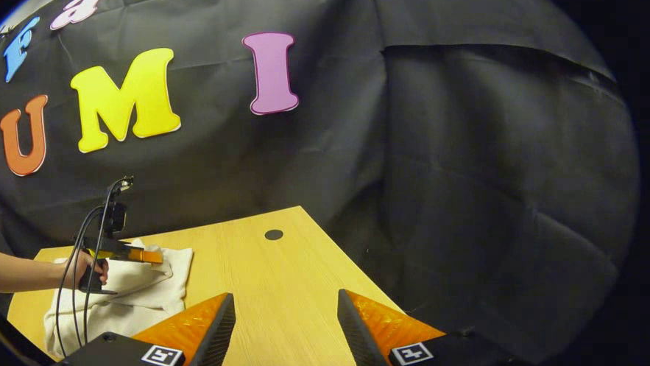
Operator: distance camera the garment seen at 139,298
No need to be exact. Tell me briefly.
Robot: From the viewpoint of this photo, the garment seen at 139,298 is 33 cm away.
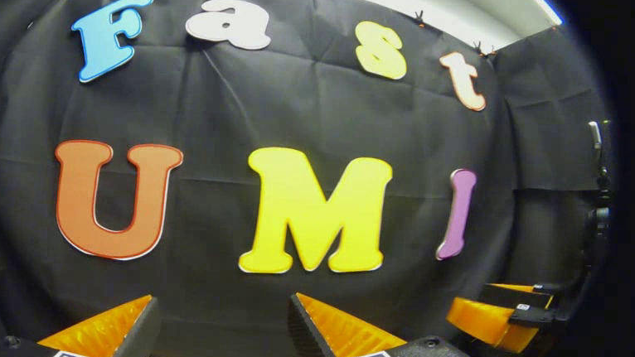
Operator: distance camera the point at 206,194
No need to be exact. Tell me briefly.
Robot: From the viewpoint of this photo, the point at 206,194 is 48 cm away.
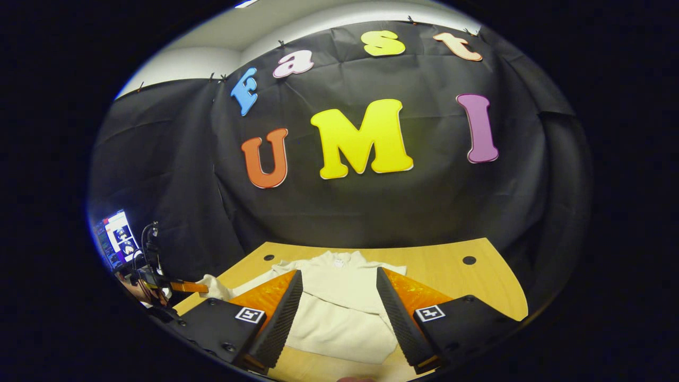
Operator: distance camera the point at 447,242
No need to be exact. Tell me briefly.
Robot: From the viewpoint of this photo, the point at 447,242 is 60 cm away.
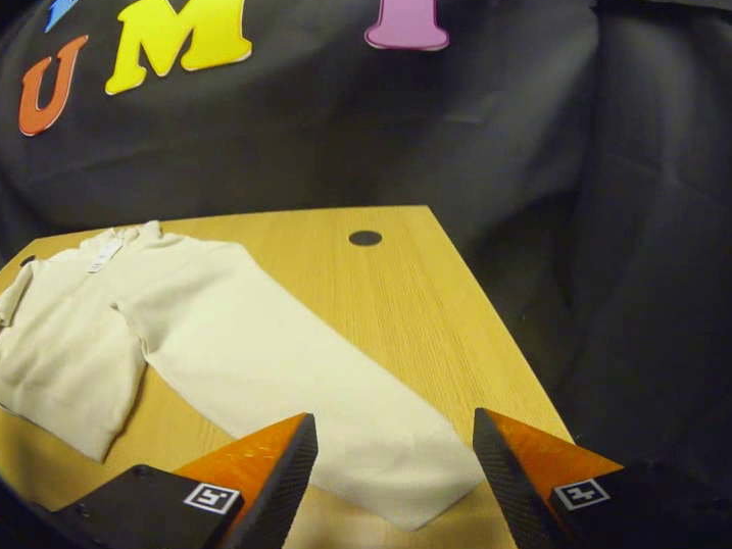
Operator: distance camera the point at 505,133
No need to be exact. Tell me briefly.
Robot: From the viewpoint of this photo, the point at 505,133 is 57 cm away.
